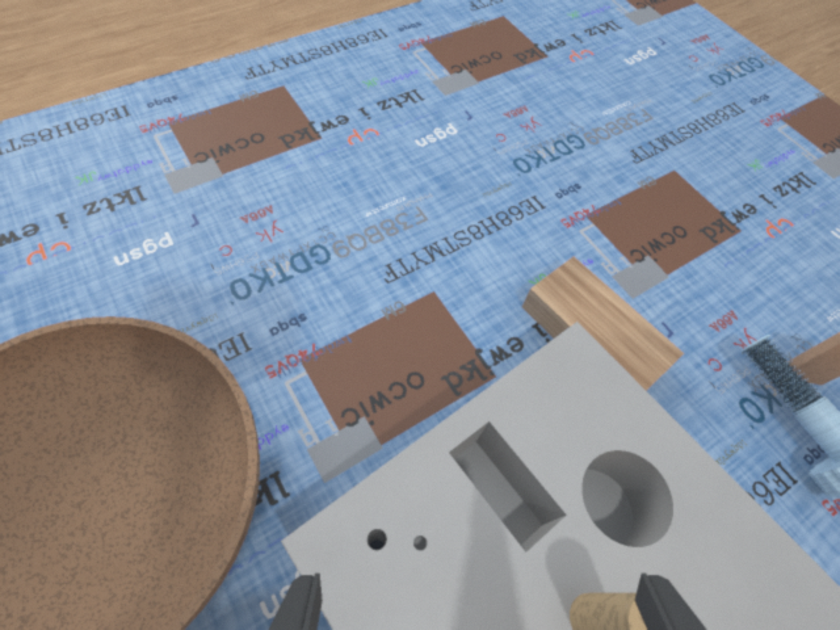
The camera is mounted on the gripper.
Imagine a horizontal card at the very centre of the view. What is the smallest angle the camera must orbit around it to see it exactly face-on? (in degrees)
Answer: 29
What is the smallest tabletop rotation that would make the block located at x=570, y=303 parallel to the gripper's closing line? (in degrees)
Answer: 50
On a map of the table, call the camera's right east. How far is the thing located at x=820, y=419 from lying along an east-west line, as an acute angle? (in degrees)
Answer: 63
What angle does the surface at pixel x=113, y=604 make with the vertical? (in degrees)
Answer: 65
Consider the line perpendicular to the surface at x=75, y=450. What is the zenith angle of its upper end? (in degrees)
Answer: 2
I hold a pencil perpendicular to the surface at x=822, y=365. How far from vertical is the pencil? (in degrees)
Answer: 90
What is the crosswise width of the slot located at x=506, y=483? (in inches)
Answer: 1
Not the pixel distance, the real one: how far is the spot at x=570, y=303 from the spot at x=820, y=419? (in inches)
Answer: 6
